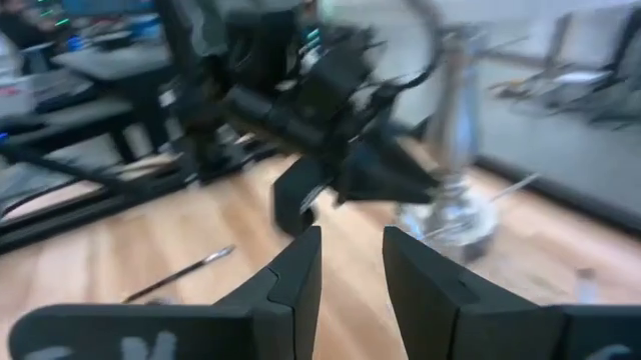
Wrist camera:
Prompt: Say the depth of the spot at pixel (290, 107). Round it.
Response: 26 centimeters.

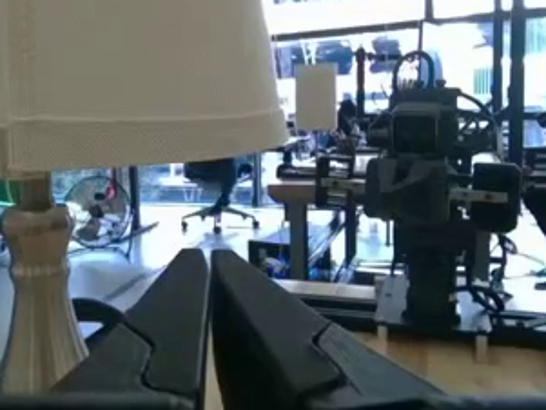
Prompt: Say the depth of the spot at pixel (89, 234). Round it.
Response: 459 centimeters.

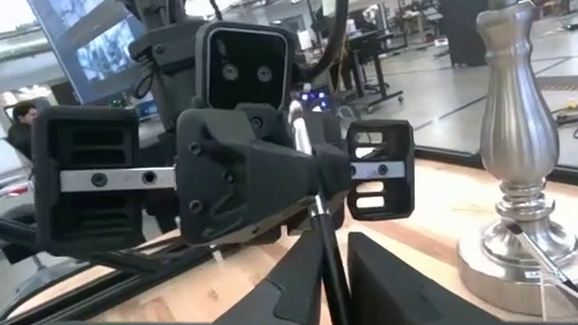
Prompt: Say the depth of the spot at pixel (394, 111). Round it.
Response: 441 centimeters.

